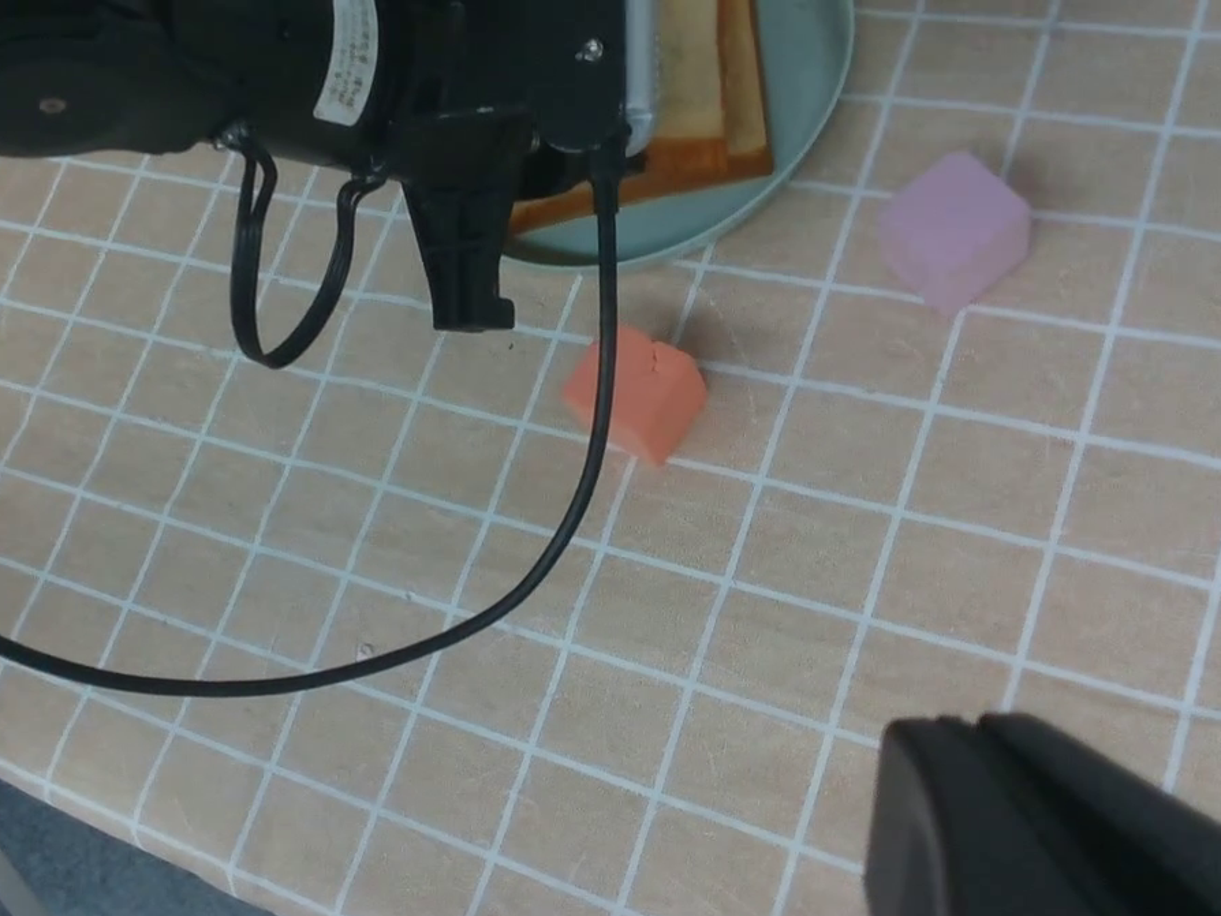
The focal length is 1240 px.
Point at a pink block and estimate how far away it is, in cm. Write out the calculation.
Location: (956, 223)
Opposite edges: (909, 185), (1000, 277)
Span in pixels = √((1000 − 909)² + (277 − 185)²) = 129 px
Actual span ≈ 4.6 cm
Distance = focal length × actual span ÷ span in pixels = 1240 × 4.6 ÷ 129 = 44.2 cm
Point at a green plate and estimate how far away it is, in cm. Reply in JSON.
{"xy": [678, 223], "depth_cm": 48.7}
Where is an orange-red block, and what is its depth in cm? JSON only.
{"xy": [658, 384], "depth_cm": 43.5}
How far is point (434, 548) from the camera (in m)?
0.483
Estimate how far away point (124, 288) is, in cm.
58.4
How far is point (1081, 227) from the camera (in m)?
0.436
